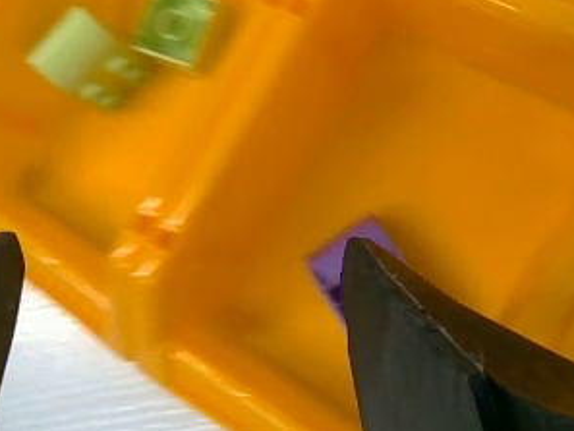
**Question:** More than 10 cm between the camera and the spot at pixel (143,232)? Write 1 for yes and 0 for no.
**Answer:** 1

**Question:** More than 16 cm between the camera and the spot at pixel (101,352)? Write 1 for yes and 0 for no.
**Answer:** 1

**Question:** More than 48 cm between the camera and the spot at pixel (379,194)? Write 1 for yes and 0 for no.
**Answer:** 0

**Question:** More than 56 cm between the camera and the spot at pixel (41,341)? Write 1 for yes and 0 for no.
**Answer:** 0

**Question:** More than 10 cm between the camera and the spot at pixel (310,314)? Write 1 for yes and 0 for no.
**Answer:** 1

